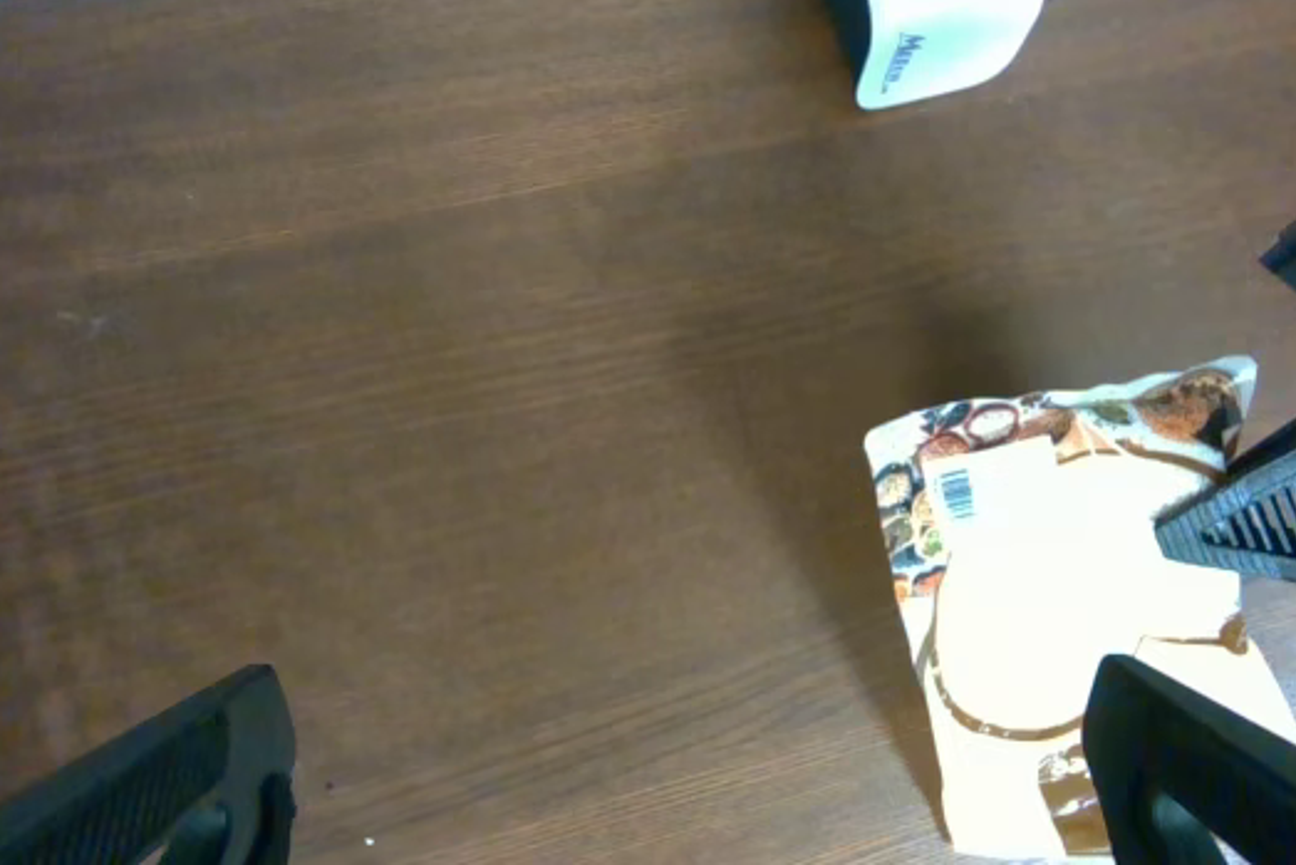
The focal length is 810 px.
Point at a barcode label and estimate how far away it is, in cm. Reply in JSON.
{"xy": [952, 482], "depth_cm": 32.4}
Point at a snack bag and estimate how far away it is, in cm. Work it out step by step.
Location: (1024, 482)
Endpoints: (911, 647), (1238, 594)
Size in the image = √((1238 − 911)² + (647 − 594)²) = 331 px
Actual size ≈ 12.9 cm
Distance from the camera = focal length × actual size ÷ size in the image = 810 × 12.9 ÷ 331 = 31.6 cm
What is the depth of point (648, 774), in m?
0.35
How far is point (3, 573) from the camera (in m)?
0.34
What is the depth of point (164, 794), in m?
0.07
